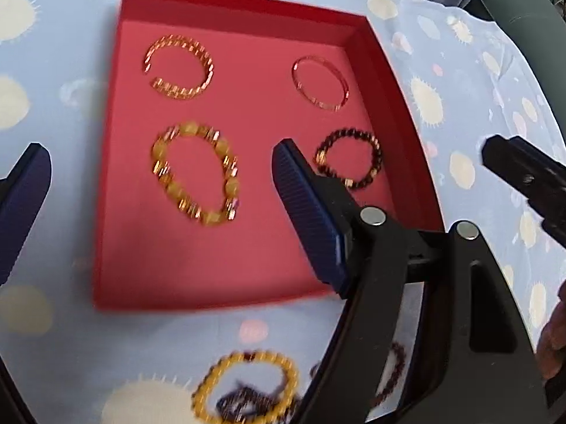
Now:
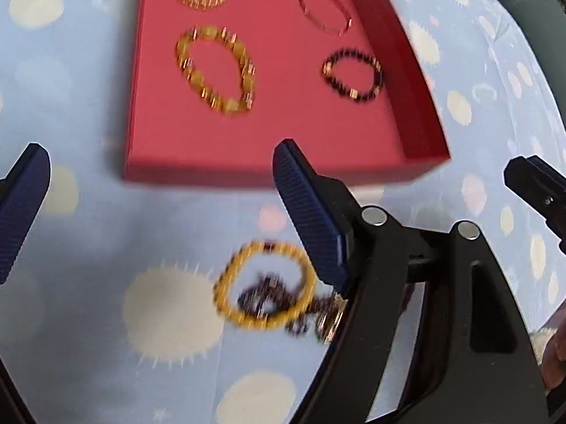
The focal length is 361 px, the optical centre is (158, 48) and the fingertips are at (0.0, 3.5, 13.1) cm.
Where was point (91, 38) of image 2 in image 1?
[59, 142]
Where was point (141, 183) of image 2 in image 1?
[115, 309]
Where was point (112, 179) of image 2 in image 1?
[84, 304]
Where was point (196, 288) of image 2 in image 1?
[174, 397]
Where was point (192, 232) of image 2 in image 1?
[170, 351]
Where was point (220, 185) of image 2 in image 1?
[199, 307]
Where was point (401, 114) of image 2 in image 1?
[399, 197]
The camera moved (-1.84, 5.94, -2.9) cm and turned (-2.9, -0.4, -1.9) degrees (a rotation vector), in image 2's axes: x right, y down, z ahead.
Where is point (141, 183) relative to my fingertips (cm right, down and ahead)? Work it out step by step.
Same point in image 1: (115, 309)
Lens distortion: too large to triangulate
Depth by eye ≈ 20.5 cm
Right of the camera ≈ -1.0 cm
Down from the camera ≈ 8.1 cm
Offset = (right, down, depth) - fingertips = (-1.0, 8.1, 20.5) - (0.0, 3.5, 13.1) = (-1.0, 4.6, 7.4) cm
Is that point where the fingertips would close? no
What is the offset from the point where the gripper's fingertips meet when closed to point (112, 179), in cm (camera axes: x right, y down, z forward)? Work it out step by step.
Same point in image 1: (84, 304)
Lens distortion: too large to triangulate
Depth by eye ≈ 20.9 cm
Right of the camera ≈ -2.9 cm
Down from the camera ≈ 8.0 cm
Offset = (right, down, depth) - fingertips = (-2.9, 8.0, 20.9) - (0.0, 3.5, 13.1) = (-2.9, 4.5, 7.8) cm
Is that point where the fingertips would close? no
